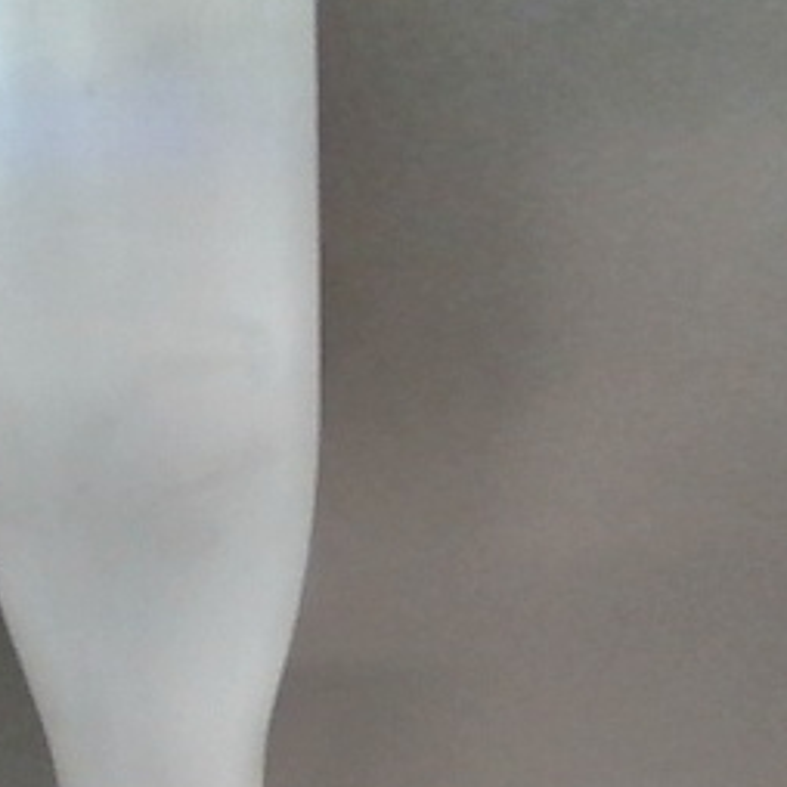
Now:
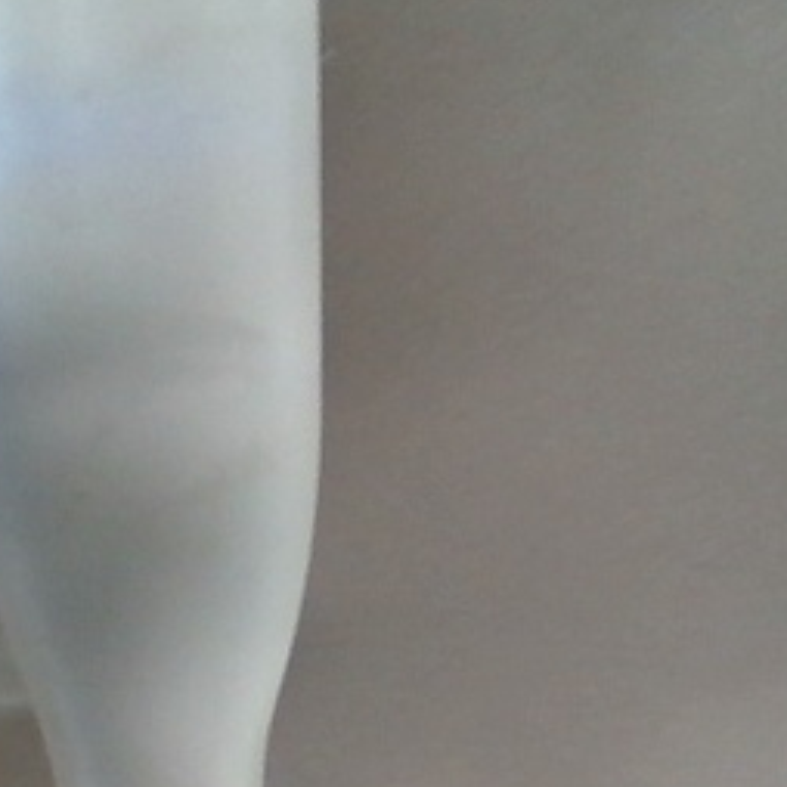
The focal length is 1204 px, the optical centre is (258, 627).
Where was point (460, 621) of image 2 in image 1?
out of view
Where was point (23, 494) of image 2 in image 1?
moved
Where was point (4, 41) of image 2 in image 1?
moved
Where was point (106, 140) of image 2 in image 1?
moved
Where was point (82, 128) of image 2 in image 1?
moved
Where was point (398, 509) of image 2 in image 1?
out of view
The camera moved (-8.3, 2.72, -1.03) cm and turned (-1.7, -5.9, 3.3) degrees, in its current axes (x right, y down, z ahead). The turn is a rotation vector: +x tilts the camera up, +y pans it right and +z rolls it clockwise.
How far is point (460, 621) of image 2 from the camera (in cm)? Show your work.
Match in image 1: out of view, so can't triangulate
Depth by eye ≈ 23.5 cm
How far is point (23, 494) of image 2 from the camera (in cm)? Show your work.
Match in image 1: it moved, so can't triangulate
Depth by eye ≈ 12.2 cm
